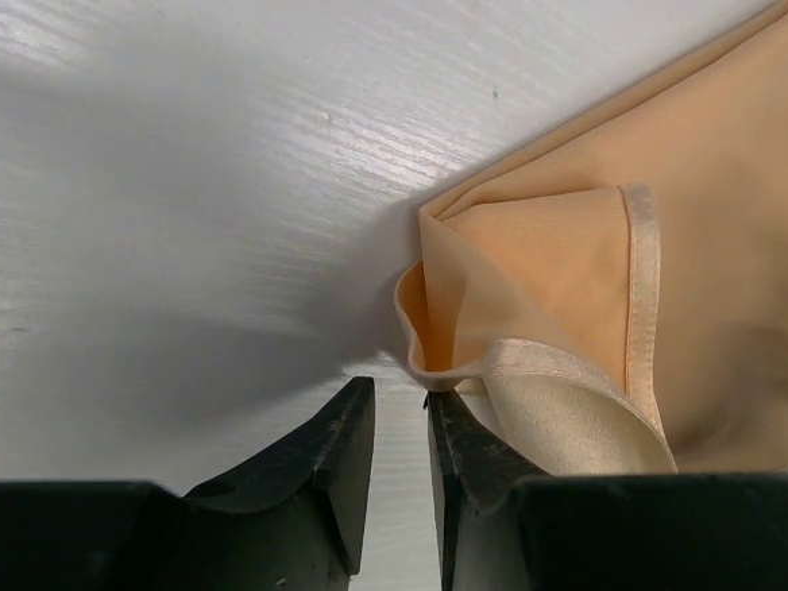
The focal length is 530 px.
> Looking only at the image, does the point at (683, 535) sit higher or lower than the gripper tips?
Lower
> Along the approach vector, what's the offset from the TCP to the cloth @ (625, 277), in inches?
1.1 in
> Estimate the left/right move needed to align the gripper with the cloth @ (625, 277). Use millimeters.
Right 66 mm
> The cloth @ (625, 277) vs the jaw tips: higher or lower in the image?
Higher
